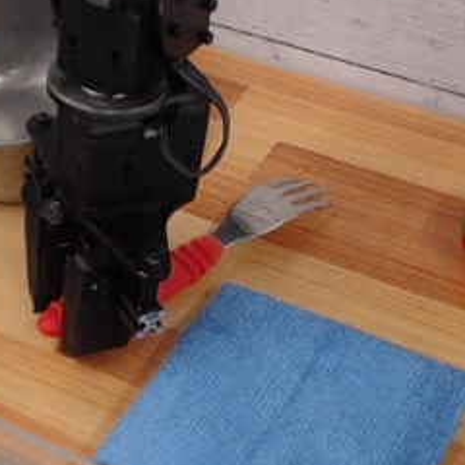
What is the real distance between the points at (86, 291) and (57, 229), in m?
0.043
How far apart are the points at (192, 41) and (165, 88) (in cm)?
1.9
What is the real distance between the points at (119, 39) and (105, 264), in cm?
8.1
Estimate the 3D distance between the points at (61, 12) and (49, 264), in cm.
11.2
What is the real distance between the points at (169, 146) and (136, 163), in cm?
1.3
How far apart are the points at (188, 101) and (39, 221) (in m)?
0.079
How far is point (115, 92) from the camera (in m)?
0.384
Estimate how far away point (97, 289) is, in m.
0.414
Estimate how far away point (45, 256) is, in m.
0.451
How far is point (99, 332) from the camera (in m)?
0.441
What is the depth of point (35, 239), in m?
0.443
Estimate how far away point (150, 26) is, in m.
0.377
